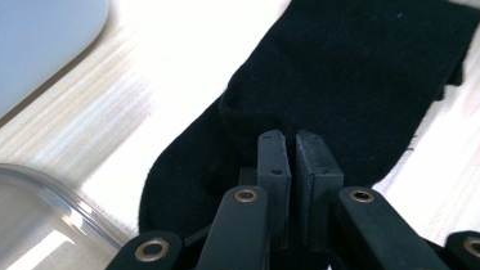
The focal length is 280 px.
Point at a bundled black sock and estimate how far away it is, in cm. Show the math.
Position in the image: (351, 66)
Edge pixels: (245, 64), (379, 179)
Size in pixels = sqrt((379 - 245)^2 + (179 - 64)^2) = 177 px
True size ≈ 7.8 cm
Distance from the camera = focal length * true size / size in pixels = 280 * 7.8 / 177 = 12.3 cm
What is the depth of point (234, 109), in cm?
12.0
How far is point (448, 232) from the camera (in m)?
0.127
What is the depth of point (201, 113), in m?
0.126
